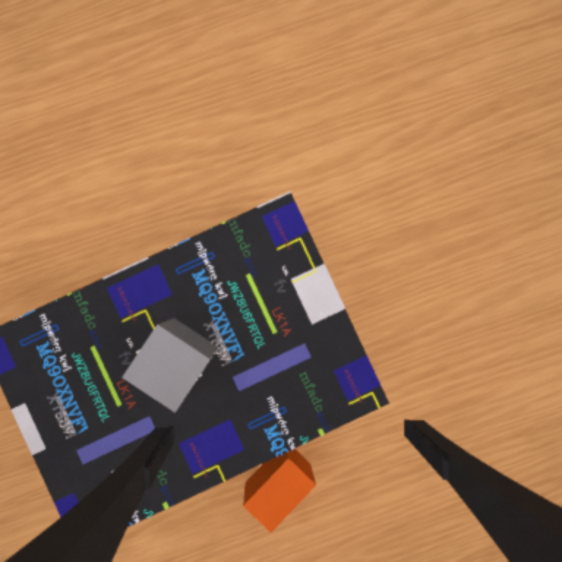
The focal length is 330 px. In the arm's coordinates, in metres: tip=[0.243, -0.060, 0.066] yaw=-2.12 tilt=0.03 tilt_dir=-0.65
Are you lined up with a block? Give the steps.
Block: pixel (278, 488)
Going straight down, the gripper lands at: (285, 410)
Error right in the picture ≈ -0.004 m
Error up in the picture ≈ -0.047 m
Picture right, in the arm's axes = (cos(yaw), sin(yaw)) = (cos(-2.12), sin(-2.12)) = (-0.522, -0.853)
Picture up, in the arm's axes = (-sin(yaw), cos(yaw)) = (0.853, -0.522)
Move = error right * picture right + error up * picture up = -0.004 * (-0.522, -0.853) + (-0.047) * (0.853, -0.522) = (-0.038, 0.028) m
New position = tip + move = (0.243, -0.060) + (-0.038, 0.028) = (0.205, -0.032) m
Length of the move = sqrt((-0.038)^2 + 0.028^2) = 0.047 m
Lined up (within 0.02 m)? 0.047 >= 0.02, so no
